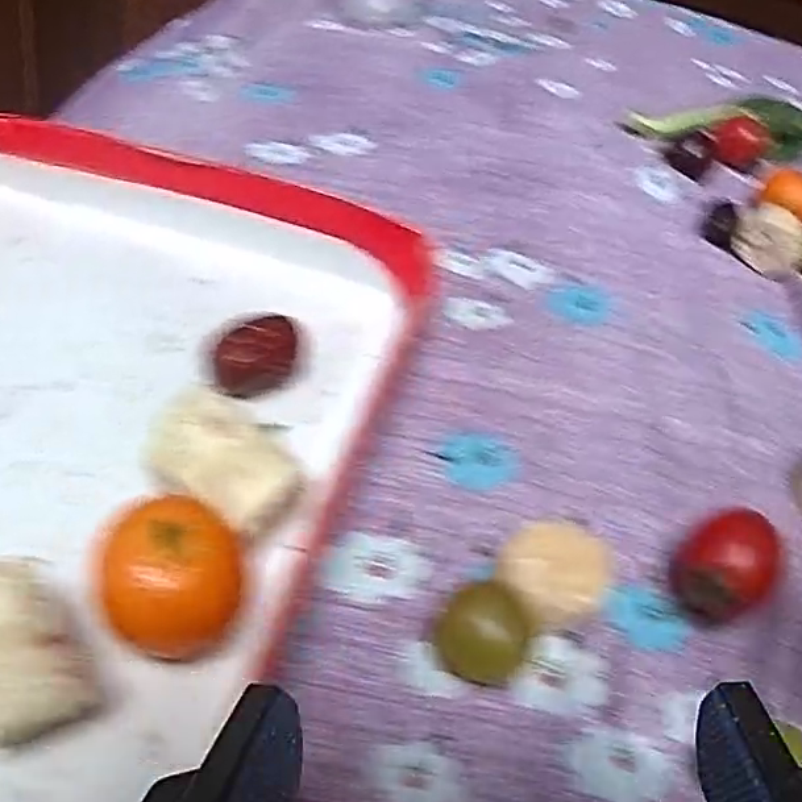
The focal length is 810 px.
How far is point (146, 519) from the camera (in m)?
0.157
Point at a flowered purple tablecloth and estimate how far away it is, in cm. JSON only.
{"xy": [603, 260], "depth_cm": 32.8}
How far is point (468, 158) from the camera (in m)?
0.362
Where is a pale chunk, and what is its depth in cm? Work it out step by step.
Location: (555, 569)
Edge pixels: (520, 526), (597, 613)
Apparent size = √((597 - 520)² + (613 - 526)²) = 116 px
Real size ≈ 2.9 cm
Distance from the camera = focal length × real size / apparent size = 810 × 2.9 / 116 = 20.2 cm
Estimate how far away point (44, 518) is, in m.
0.182
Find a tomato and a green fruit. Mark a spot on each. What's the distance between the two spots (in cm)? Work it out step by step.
Tomato: at (726, 562), depth ≈ 20.3 cm
Green fruit: at (485, 631), depth ≈ 18.3 cm
Offset across the image ≈ 6.3 cm
Depth offset = 20.3 - 18.3 = 2.0 cm
Total distance = √(offset across the image² + depth offset²) = √(6.3² + 2.0²) = 6.6 cm
